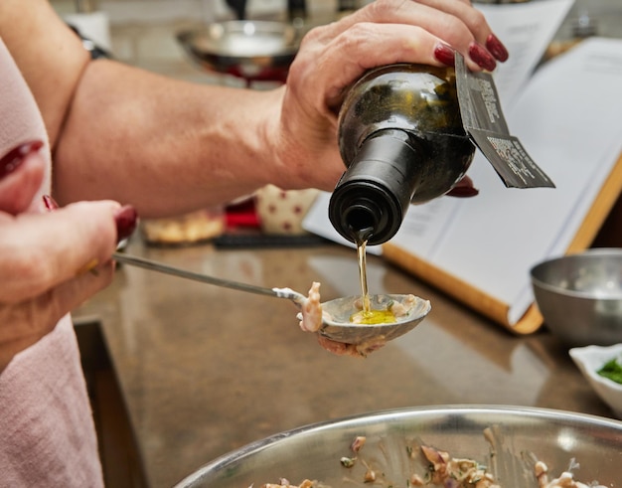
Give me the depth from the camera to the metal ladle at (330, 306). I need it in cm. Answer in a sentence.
The range from the camera to the metal ladle at (330, 306) is 63.6 centimeters.
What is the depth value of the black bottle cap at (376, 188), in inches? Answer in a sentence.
The camera sees the black bottle cap at (376, 188) at a depth of 22.1 inches.
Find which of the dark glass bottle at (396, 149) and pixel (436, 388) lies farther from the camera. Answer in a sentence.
Of the dark glass bottle at (396, 149) and pixel (436, 388), the one farther from the camera is pixel (436, 388).
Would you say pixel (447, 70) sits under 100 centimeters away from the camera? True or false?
true
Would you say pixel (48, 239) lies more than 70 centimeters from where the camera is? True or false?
false
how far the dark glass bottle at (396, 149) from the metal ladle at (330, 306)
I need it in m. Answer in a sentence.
A string stretched from the dark glass bottle at (396, 149) to the metal ladle at (330, 306) would measure 0.084 meters.
